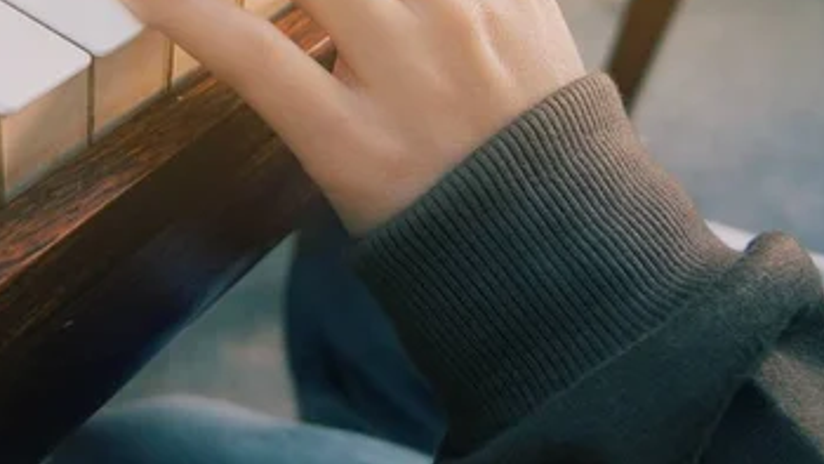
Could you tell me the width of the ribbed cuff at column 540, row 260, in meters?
About 0.070 m

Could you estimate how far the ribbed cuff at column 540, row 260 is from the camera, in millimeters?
About 361 mm

